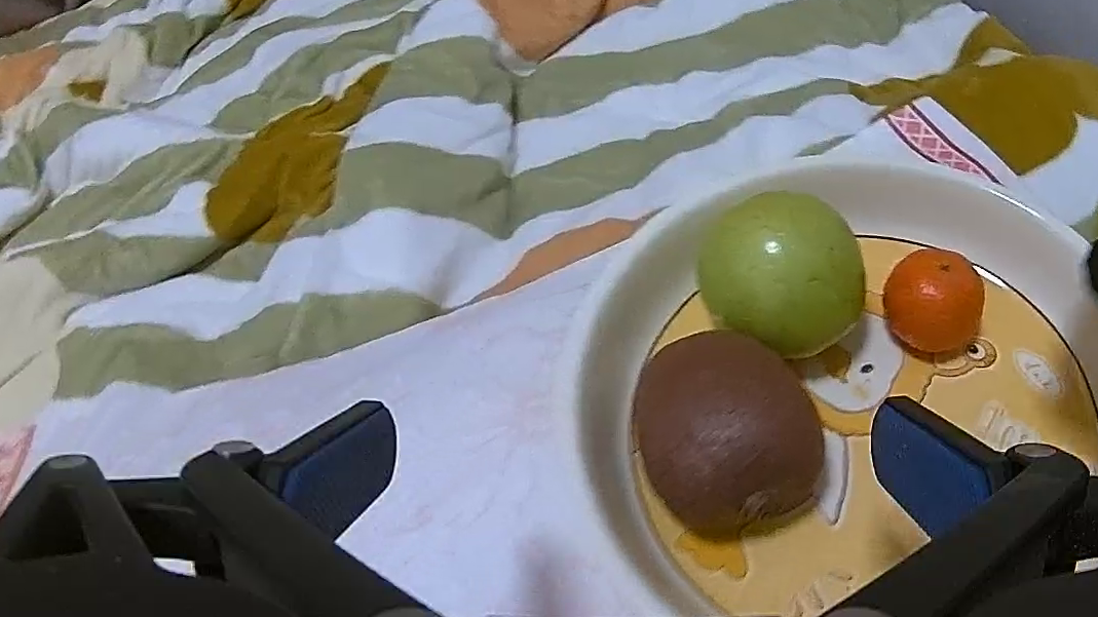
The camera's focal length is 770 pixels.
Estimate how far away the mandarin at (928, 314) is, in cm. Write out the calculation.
True size ~ 3.7 cm
Endpoints: (918, 356), (945, 250)
Size in the image = sqrt((945 - 918)**2 + (356 - 250)**2) = 109 px
Distance from the camera = focal length * true size / size in the image = 770 * 3.7 / 109 = 26.1 cm
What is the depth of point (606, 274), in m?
0.255
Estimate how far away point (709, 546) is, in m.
0.217
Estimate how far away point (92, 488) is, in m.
0.078
